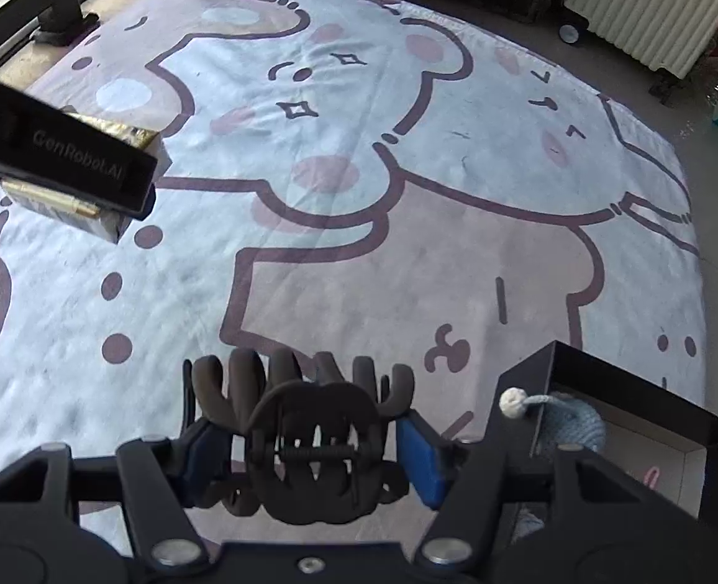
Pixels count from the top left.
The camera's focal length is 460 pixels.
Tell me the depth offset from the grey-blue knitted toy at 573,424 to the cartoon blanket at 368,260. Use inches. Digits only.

3.4

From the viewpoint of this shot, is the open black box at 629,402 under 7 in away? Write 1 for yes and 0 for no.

0

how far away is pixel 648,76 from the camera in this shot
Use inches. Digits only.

36.7

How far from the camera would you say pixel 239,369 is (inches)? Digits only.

5.0

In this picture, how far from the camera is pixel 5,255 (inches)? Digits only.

10.7

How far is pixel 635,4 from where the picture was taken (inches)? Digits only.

29.7

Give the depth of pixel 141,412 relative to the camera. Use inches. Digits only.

9.6

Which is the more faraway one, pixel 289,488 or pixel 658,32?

pixel 658,32

